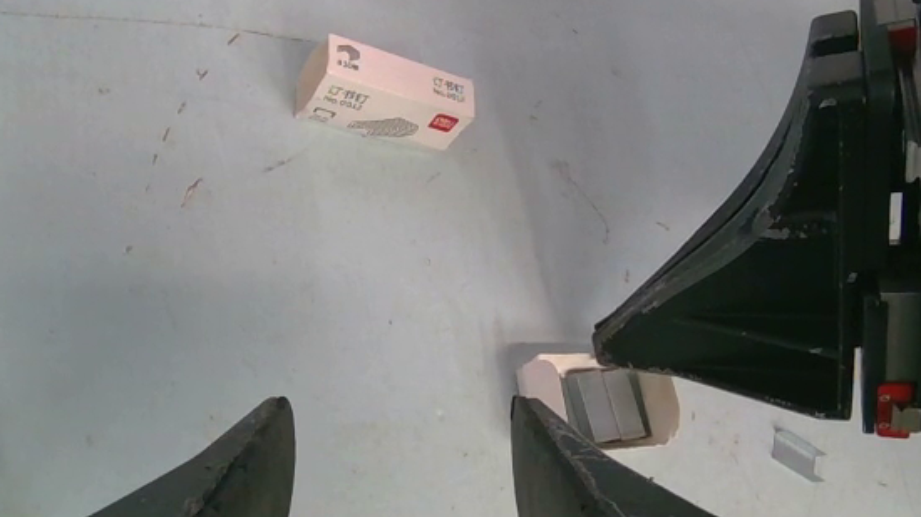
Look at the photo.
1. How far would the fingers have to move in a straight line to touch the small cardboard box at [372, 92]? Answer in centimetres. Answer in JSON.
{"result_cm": 12.3}
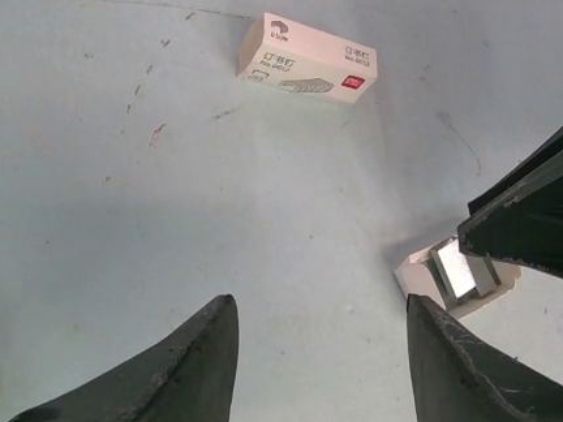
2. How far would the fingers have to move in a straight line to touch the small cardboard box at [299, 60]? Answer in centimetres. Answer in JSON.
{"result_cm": 12.4}
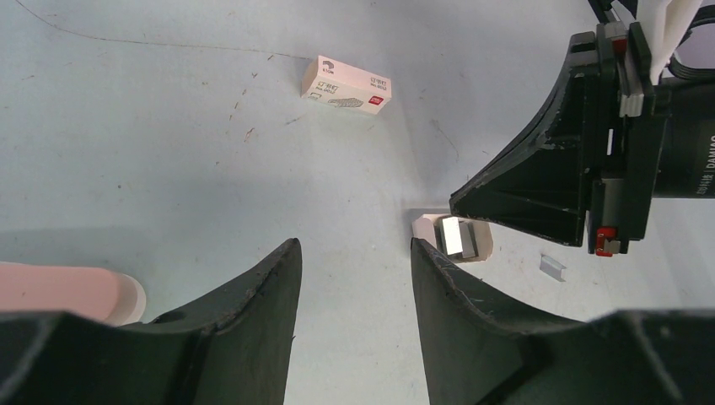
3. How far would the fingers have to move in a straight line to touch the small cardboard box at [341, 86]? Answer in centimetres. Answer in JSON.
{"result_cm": 12.4}
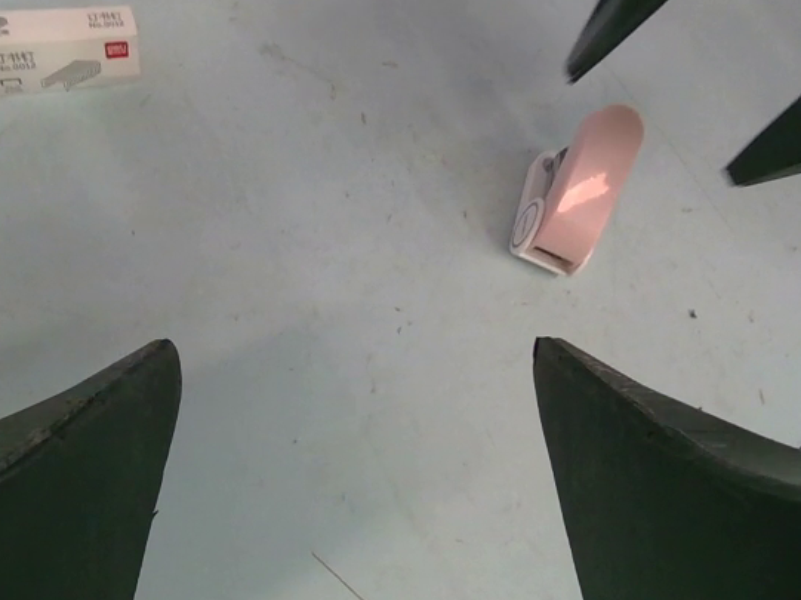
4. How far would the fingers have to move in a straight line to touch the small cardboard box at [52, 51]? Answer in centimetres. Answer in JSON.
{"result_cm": 17.1}
